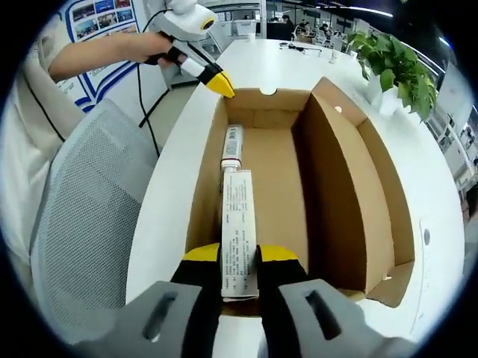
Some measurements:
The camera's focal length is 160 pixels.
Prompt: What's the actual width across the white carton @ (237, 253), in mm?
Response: approx. 26 millimeters

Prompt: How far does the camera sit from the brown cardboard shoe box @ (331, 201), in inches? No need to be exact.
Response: approx. 7 inches

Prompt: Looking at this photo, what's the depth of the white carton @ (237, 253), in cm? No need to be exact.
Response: approx. 11 centimeters

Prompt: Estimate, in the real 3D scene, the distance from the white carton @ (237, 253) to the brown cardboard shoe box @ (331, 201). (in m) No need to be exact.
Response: approx. 0.13 meters

